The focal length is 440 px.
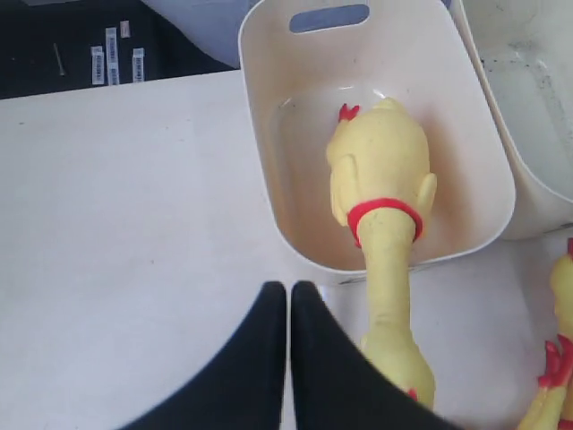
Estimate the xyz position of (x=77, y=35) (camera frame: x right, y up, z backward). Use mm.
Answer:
(-350, 269, -751)

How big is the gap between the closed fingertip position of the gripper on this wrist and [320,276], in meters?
0.321

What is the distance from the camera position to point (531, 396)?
1.309 ft

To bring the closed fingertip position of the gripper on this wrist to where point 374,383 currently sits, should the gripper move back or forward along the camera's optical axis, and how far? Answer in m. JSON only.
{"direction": "back", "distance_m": 0.048}

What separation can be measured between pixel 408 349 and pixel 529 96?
38.9 cm

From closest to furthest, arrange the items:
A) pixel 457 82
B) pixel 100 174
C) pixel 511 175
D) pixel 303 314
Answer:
pixel 303 314 → pixel 511 175 → pixel 457 82 → pixel 100 174

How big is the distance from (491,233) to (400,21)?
218 millimetres

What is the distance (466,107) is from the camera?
358 mm

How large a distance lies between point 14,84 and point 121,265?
1.515ft

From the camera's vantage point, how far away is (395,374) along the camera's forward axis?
0.222 m

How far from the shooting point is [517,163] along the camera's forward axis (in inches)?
12.48

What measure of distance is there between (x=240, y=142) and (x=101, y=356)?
0.821 ft

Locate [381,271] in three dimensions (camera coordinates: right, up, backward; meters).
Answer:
(0.059, -0.047, -0.268)

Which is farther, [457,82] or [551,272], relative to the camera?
[551,272]

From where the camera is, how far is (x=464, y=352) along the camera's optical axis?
1.351 feet

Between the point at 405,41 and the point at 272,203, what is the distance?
0.221 metres

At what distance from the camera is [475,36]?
48.4 cm

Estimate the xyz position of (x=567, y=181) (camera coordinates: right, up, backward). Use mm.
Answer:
(296, 14, -467)

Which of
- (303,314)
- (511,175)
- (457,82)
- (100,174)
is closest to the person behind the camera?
(303,314)

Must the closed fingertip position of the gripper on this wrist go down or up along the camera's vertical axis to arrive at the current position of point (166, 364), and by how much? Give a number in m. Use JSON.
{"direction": "down", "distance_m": 0.124}

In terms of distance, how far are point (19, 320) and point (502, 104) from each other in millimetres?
547

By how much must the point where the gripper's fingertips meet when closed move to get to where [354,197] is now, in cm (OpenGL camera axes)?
(4.7, 3.0, -18.6)

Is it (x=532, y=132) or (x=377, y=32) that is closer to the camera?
(x=377, y=32)

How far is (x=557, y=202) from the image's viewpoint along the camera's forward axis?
1.032 feet

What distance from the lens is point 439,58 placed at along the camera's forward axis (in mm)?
385

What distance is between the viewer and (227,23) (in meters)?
0.654

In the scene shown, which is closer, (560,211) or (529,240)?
(560,211)
